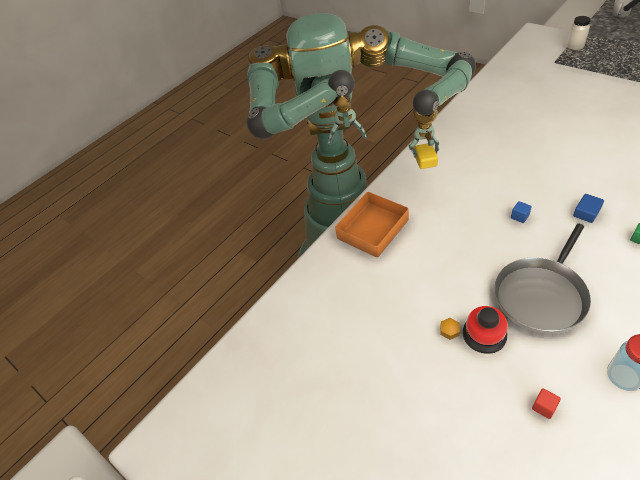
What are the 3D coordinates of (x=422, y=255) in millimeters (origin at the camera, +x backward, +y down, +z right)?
(-1514, 47, 312)

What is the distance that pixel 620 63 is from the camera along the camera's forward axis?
6.609 feet

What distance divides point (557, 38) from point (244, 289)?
6.058 ft

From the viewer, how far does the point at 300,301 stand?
146.1 cm

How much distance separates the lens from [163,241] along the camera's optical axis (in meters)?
2.75

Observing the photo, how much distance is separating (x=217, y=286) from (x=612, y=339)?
175.6 cm

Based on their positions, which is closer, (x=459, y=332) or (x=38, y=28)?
(x=459, y=332)

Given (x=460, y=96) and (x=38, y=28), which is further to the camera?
(x=38, y=28)

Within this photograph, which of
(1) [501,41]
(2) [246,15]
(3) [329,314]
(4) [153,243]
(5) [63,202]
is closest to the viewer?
(3) [329,314]

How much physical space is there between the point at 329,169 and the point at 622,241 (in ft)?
3.15

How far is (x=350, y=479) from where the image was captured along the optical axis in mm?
1123

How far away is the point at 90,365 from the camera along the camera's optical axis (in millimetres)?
2280

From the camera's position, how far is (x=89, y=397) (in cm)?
217.3

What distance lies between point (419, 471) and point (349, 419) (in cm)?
19.8

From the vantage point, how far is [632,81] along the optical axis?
1.94 m

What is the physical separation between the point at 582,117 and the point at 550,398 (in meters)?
1.16

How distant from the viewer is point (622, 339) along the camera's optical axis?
1.26m

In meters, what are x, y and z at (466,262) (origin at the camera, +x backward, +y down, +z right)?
(-1.475, 0.067, 0.435)

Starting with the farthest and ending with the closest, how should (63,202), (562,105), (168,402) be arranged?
(63,202) → (562,105) → (168,402)

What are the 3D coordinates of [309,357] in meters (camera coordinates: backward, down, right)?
(-1.337, 0.316, -0.028)

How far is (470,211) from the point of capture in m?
1.61

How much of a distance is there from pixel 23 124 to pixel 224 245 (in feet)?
5.14

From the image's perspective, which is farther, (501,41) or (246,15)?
(246,15)
